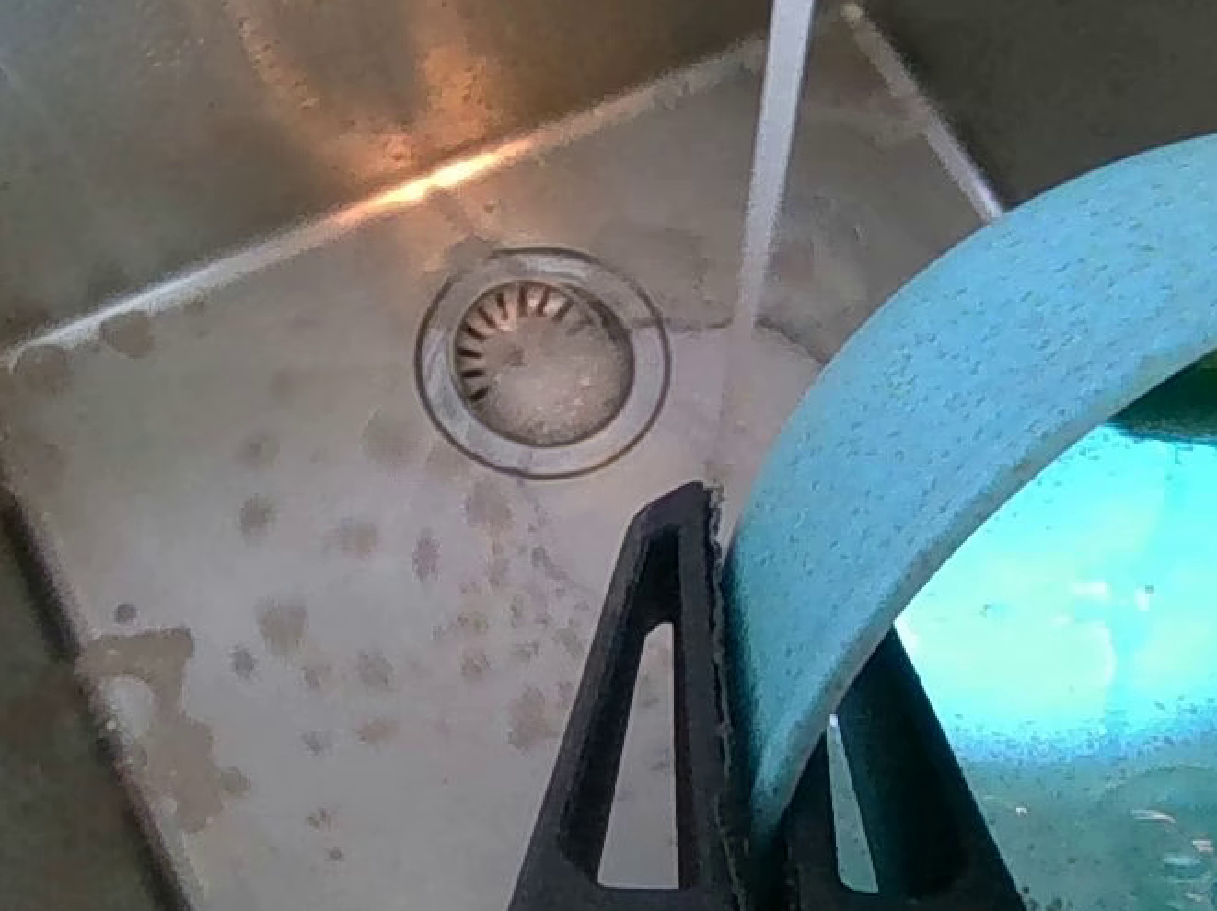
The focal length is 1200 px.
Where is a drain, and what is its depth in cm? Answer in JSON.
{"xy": [542, 348], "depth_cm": 55.7}
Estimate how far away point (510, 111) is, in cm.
55.1
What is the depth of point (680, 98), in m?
0.597
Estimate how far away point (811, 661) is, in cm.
9.0
